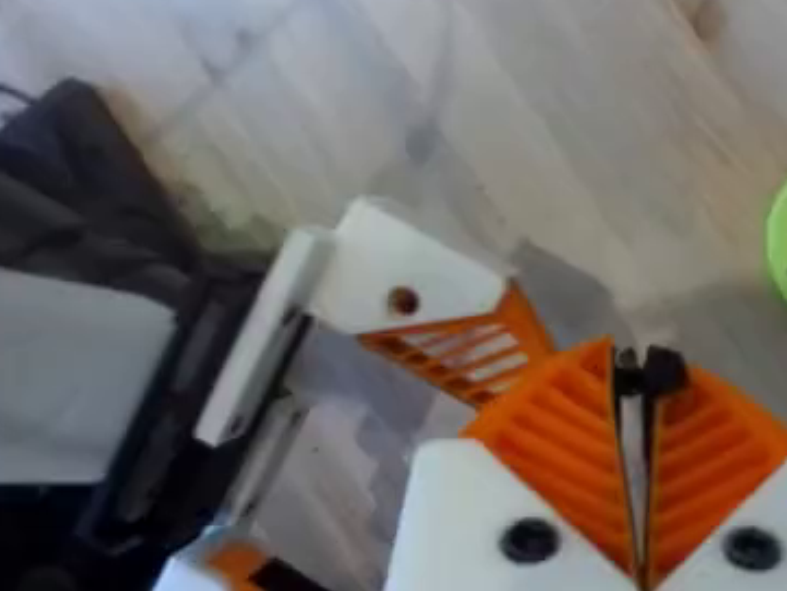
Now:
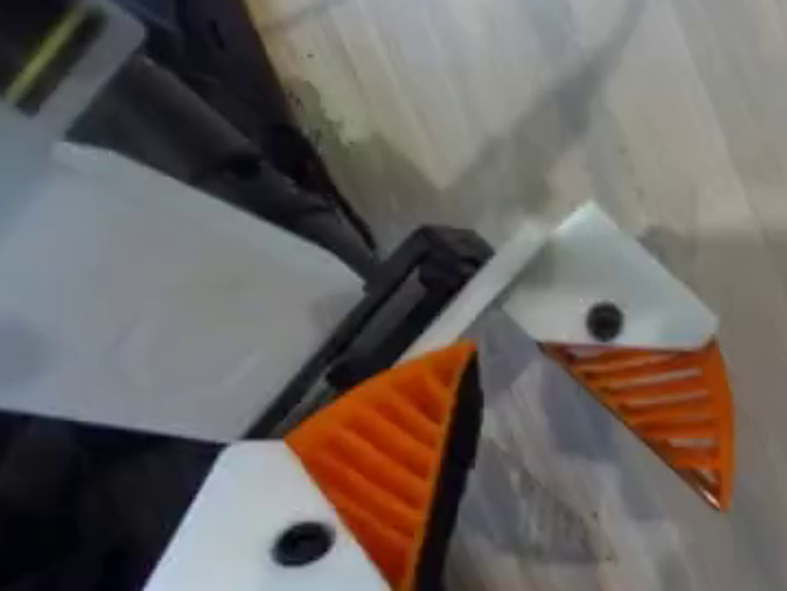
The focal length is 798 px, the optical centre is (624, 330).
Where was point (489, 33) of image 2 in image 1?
[338, 107]
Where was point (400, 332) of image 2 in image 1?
[211, 355]
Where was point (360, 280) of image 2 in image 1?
[171, 313]
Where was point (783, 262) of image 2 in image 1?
[641, 261]
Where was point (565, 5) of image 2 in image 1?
[401, 69]
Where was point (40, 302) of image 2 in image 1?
out of view
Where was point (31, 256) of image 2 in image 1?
out of view
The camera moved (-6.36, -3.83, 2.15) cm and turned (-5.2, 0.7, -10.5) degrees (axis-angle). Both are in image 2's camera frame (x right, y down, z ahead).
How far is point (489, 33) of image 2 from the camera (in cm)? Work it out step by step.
In image 1: (338, 107)
Lens distortion: small
Without the rotation = (338, 107) rotated by (5.2, -0.7, 10.5) degrees = (371, -26)
Shift in x = 371 - 489 = -118 px
Pixels from centre = 371 - 624 = -253 px
Depth = (focal length * move right - pixels from centre * move ahead) / shift = (798 * (-6.36) - (-253) * 2.15) / (-118) = (-5075.28 - (-543.95)) / (-118) = -4531.33 / (-118) = 38.4 cm
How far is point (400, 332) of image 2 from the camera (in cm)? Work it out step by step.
In image 1: (211, 355)
Lens distortion: small
Without the rotation = (211, 355) rotated by (5.2, -0.7, 10.5) degrees = (205, 205)
Shift in x = 205 - 400 = -195 px
Pixels from centre = 205 - 624 = -419 px
Depth = (focal length * move right - pixels from centre * move ahead) / shift = (798 * (-6.36) - (-419) * 2.15) / (-195) = (-5075.28 - (-900.85)) / (-195) = -4174.43 / (-195) = 21.4 cm
